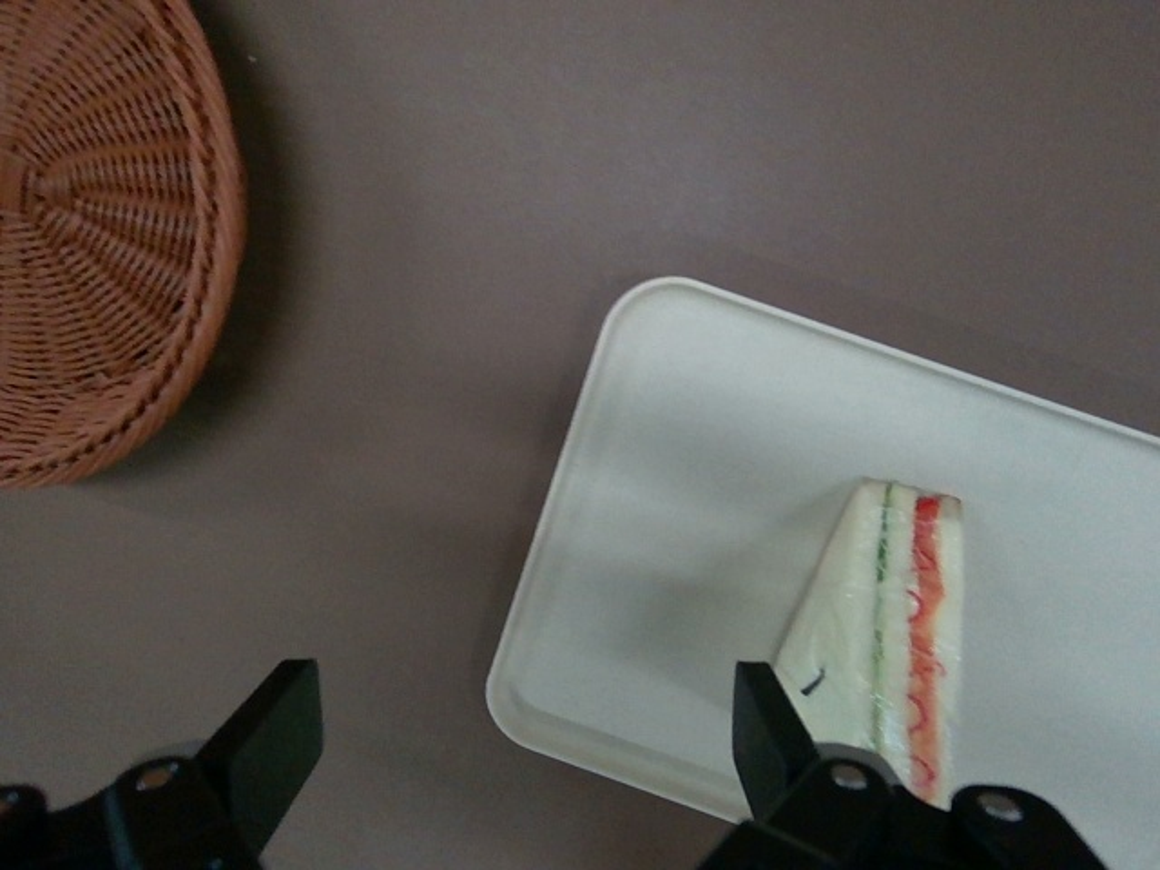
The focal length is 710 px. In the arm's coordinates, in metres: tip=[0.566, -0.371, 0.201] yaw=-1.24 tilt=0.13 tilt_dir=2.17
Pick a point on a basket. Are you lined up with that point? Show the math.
Basket: at (122, 225)
Spot straight below the gripper: (609, 468)
Gap right in the image ≈ -0.240 m
Gap up in the image ≈ 0.123 m
Image right, in the arm's axes = (cos(yaw), sin(yaw)) = (cos(-1.24), sin(-1.24)) = (0.325, -0.946)
Image up, in the arm's axes = (-sin(yaw), cos(yaw)) = (0.946, 0.325)
Move = gap right × image right + gap up × image up = -0.240 × (0.325, -0.946) + 0.123 × (0.946, 0.325) = (0.038, 0.267) m
New position = tip + move = (0.566, -0.371) + (0.038, 0.267) = (0.604, -0.104) m
Length of the move = √(0.038² + 0.267²) = 0.270 m
Lined up (within 0.02 m)? 0.270 ≥ 0.02, so no
